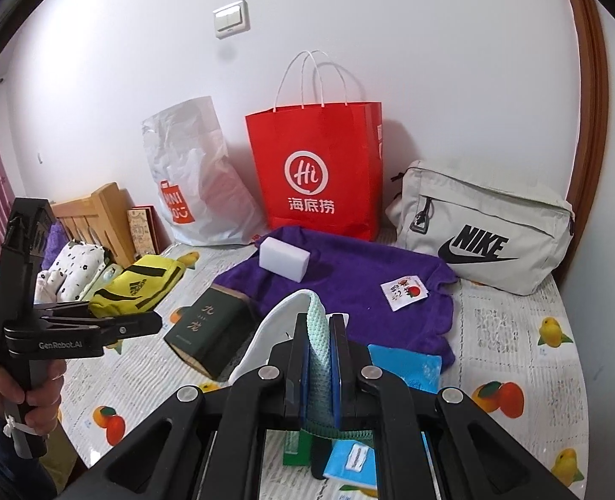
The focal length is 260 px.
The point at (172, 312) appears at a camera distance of 43.0 cm.
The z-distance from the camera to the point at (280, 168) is 47.2 cm.
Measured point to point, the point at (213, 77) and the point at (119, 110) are 46.2 cm apart.
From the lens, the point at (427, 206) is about 41.1 cm away.
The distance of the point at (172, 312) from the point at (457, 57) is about 72.8 cm.
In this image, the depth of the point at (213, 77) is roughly 51.3 cm.
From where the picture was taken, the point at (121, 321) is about 15.4 cm away.
